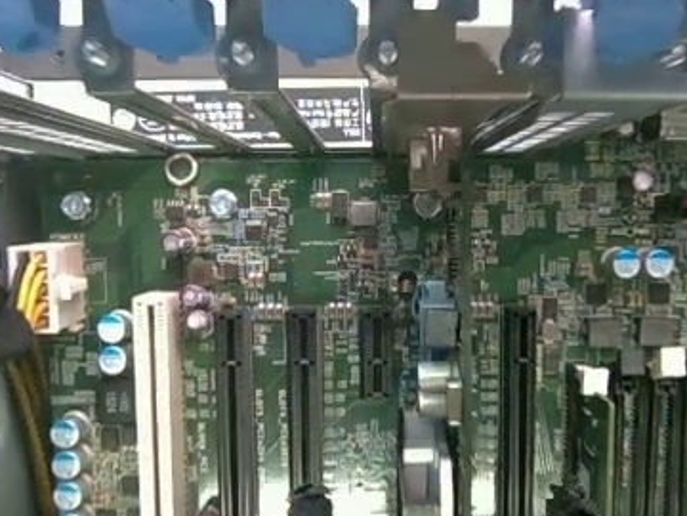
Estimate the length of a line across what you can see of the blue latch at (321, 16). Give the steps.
Physical size ≈ 1.2 cm
Edge pixels: (262, 16), (357, 16)
Size in the image = 357 - 262 = 95 px
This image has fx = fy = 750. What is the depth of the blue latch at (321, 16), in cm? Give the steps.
Depth = focal length · physical size / size in the image = 750 · 1.2 / 95 = 9.5 cm
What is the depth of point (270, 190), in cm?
21.4
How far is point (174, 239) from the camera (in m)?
0.204
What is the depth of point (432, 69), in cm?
10.7
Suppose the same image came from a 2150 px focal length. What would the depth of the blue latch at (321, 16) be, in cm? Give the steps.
Depth = focal length · physical size / size in the image = 2150 · 1.2 / 95 = 27.2 cm
